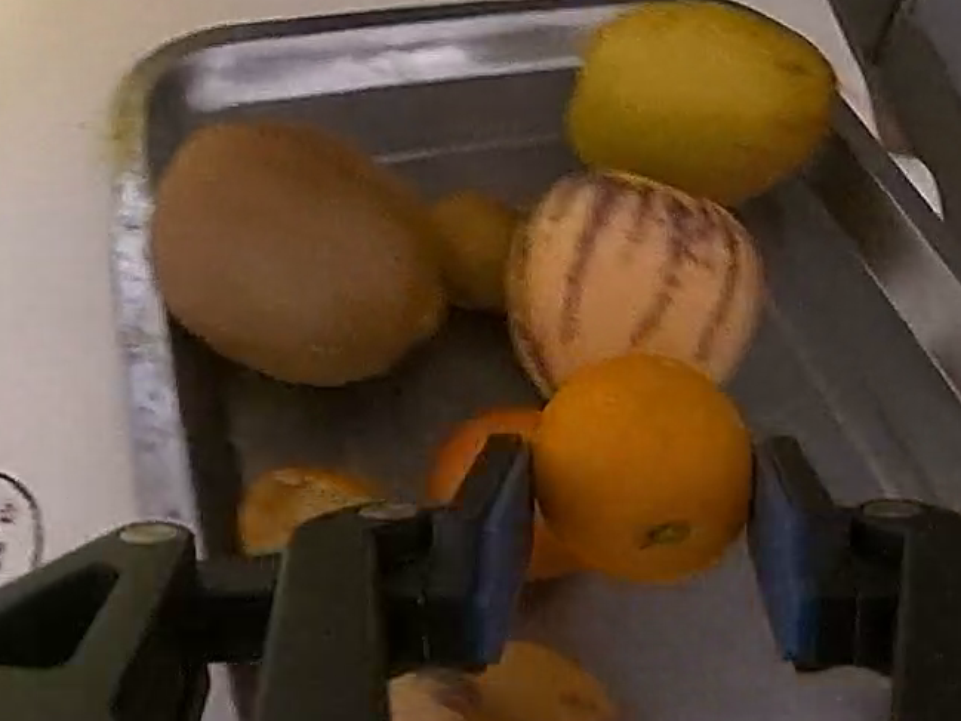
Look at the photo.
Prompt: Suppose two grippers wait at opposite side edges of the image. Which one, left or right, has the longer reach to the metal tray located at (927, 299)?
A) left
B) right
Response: A

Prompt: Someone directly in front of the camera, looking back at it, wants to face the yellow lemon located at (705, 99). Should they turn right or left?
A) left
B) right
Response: A

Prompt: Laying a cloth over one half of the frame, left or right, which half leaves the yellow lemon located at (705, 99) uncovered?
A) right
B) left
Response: B

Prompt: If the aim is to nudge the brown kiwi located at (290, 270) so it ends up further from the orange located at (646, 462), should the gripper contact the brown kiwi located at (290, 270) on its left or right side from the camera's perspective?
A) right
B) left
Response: A

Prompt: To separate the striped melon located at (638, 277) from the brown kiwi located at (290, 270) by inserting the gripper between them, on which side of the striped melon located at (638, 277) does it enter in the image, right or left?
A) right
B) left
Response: B

